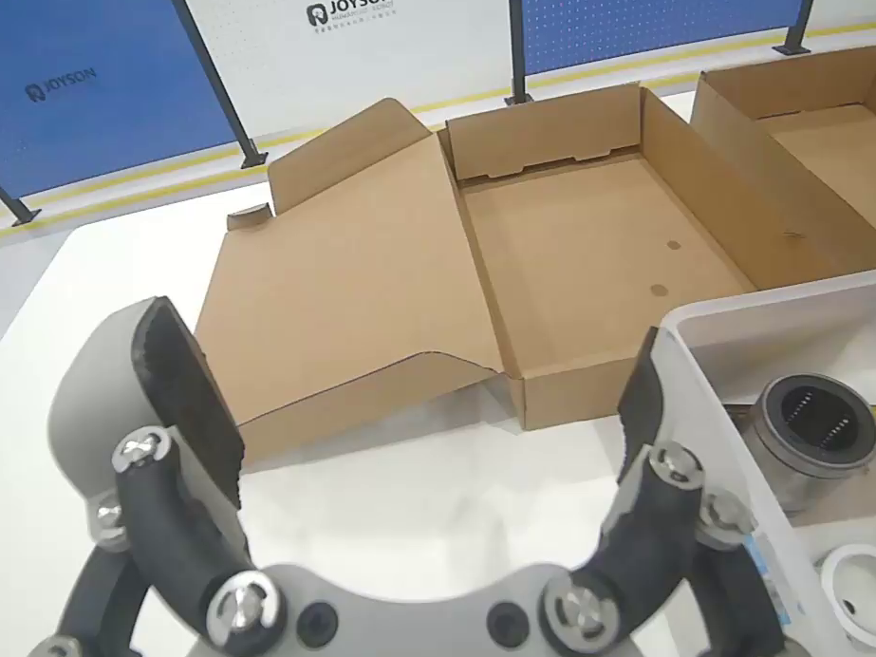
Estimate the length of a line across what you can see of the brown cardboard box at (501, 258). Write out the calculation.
Actual span ≈ 49.5 cm
Edge pixels: (208, 293), (788, 225)
Span in the image = sqrt((788 - 208)^2 + (293 - 225)^2) = 584 px
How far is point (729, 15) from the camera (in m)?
2.20
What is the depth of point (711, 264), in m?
0.37
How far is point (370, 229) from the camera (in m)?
0.41
